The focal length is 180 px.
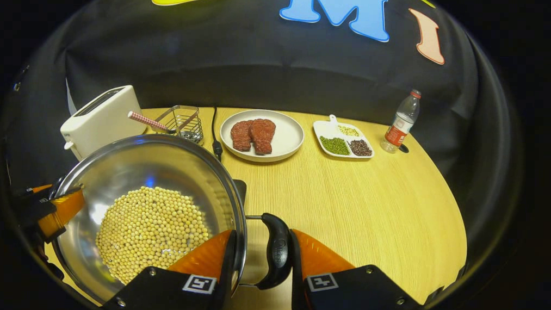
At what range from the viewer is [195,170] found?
19.5 centimetres

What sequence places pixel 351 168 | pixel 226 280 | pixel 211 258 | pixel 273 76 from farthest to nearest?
pixel 273 76
pixel 351 168
pixel 211 258
pixel 226 280

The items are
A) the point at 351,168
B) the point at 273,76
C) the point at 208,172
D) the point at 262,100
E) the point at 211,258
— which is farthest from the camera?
the point at 262,100

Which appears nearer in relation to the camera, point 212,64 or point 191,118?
point 191,118

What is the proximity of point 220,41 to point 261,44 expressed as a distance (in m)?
0.12

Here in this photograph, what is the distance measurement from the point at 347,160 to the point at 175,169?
1.233ft

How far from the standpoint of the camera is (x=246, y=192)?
310mm

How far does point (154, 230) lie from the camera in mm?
160

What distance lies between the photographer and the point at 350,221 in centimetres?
28.1

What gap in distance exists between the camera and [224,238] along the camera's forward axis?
0.12 metres

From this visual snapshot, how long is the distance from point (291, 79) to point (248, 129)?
224 millimetres

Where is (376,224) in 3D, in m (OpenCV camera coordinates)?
(0.200, 0.149, 0.273)

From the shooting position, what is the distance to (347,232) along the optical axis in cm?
26.2

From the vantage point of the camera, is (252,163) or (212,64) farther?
(212,64)

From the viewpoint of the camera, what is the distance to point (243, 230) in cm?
12.5

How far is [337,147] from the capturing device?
431mm

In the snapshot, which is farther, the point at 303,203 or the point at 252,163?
the point at 252,163

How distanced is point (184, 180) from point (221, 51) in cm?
42.1

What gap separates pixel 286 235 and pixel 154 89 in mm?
621

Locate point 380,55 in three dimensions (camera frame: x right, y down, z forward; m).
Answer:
(0.344, -0.358, 0.392)

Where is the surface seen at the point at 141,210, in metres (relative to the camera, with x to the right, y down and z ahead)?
(-0.180, 0.085, 0.175)

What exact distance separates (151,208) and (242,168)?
0.21m

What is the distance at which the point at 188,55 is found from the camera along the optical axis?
0.39 metres
